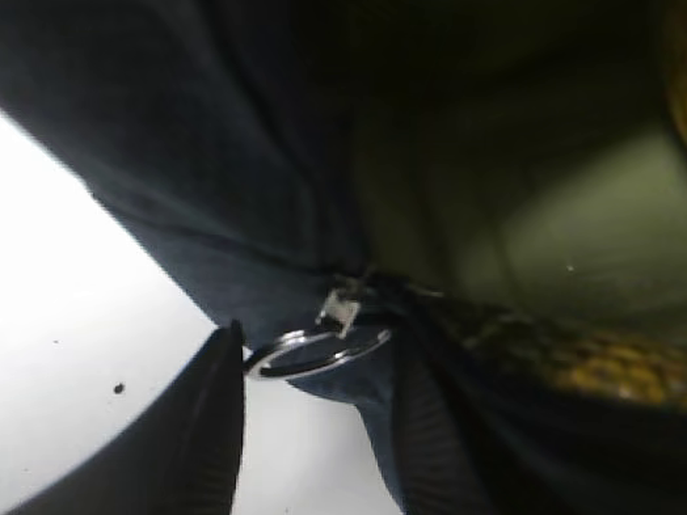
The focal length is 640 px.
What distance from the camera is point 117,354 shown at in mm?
193

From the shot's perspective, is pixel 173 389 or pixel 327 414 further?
pixel 327 414

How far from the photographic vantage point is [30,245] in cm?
20.5

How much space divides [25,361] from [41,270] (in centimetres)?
2.8

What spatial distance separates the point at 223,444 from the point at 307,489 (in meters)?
0.094

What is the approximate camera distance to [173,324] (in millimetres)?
195

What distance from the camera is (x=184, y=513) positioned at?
70mm

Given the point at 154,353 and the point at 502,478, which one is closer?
the point at 502,478

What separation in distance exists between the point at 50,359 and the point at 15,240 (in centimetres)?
4.2

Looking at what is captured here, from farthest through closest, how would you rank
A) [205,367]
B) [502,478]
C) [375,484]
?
[375,484] > [205,367] > [502,478]

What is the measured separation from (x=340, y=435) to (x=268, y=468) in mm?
22

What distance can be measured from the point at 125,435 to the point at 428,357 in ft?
0.150

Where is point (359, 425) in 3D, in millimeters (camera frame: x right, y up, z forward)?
(5, -47, 184)

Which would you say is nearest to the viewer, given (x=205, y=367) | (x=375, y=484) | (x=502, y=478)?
(x=502, y=478)

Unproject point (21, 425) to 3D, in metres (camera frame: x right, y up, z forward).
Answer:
(-0.093, -0.049, 0.188)

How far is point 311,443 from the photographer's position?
0.182 m

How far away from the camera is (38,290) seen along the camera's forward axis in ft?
0.656

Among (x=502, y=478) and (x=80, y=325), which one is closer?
(x=502, y=478)

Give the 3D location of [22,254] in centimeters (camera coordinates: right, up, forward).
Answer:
(-10.2, 0.1, 20.4)

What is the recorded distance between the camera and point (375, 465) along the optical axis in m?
0.180

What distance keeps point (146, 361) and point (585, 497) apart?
149 mm

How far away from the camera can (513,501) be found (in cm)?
6.8

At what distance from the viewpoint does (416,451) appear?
10.4 centimetres
